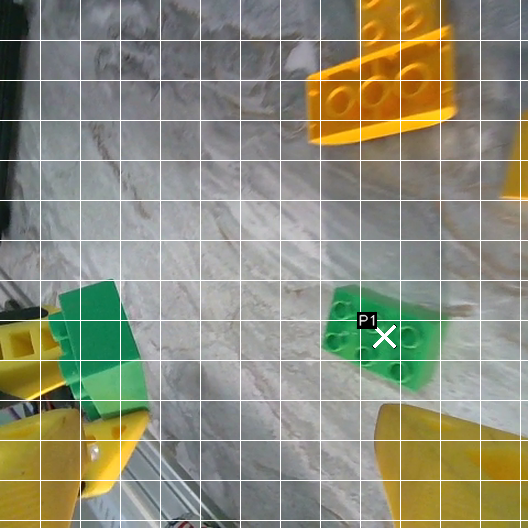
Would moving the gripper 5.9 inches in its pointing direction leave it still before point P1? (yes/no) No.
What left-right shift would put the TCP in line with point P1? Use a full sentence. The lateral shift required before the jaws line up with point P1 is 2.7 inches right.
